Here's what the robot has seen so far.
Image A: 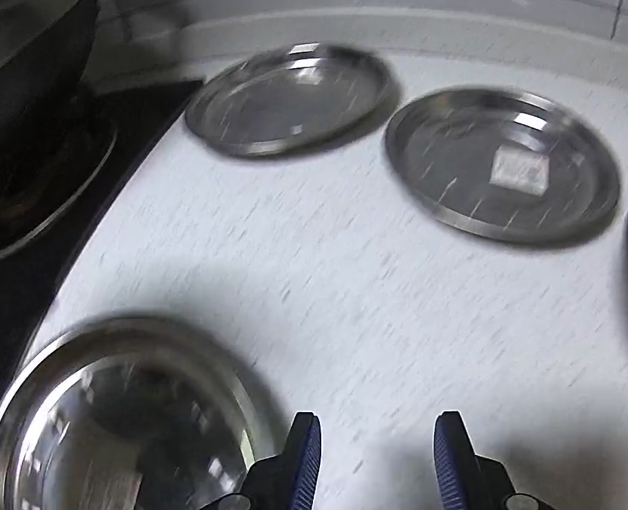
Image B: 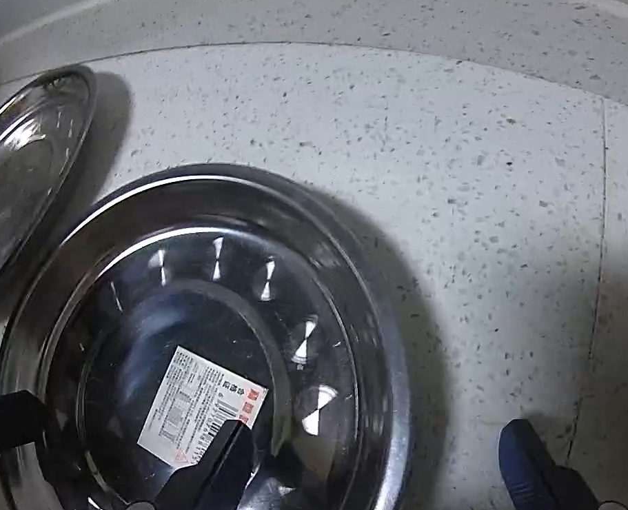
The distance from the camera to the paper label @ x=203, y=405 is 13.6 cm.
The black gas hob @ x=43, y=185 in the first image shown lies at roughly 37.1 cm from the camera.
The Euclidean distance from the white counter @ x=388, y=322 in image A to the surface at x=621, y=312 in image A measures 14.2 cm.
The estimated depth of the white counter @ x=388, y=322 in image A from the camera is 22.5 cm.
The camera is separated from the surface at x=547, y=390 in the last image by 11.4 cm.
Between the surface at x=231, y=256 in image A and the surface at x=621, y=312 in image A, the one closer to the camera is the surface at x=621, y=312 in image A.
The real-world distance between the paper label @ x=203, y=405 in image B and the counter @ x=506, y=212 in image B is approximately 12.9 cm.
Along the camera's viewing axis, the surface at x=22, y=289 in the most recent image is 15.9 cm out.
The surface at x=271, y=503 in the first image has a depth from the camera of 7.7 cm.
